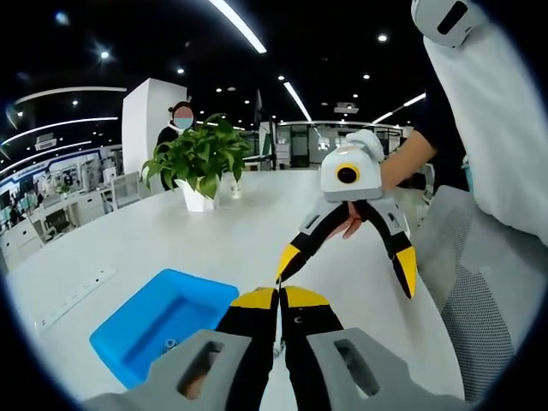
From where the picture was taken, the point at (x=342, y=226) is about 243 millimetres away.
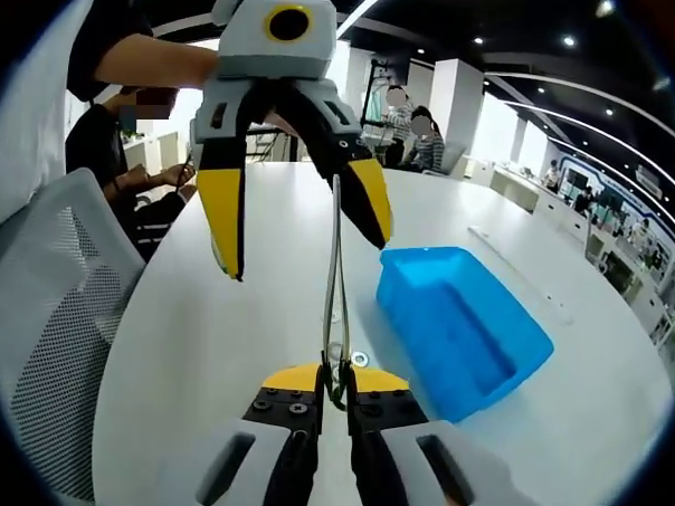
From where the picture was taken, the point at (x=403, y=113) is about 2094 millimetres away.
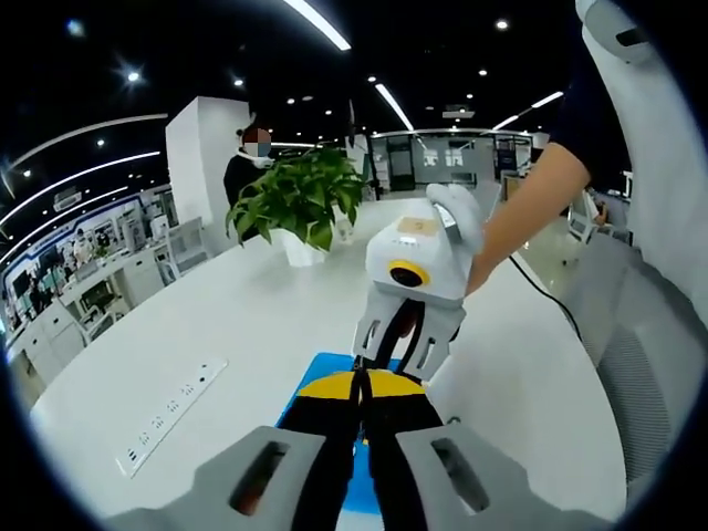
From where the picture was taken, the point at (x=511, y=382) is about 220 millimetres away.
